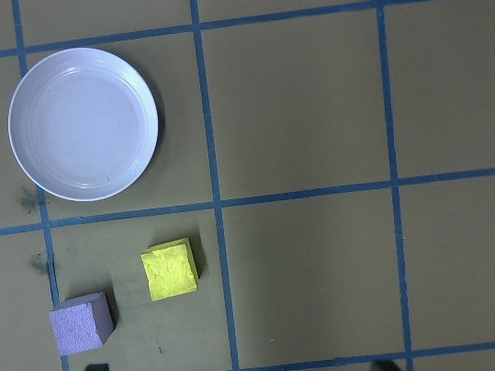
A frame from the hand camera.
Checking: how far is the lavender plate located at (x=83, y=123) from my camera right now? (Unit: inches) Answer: About 22.8 in.
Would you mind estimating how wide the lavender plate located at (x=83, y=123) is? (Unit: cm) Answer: 19.8 cm wide.
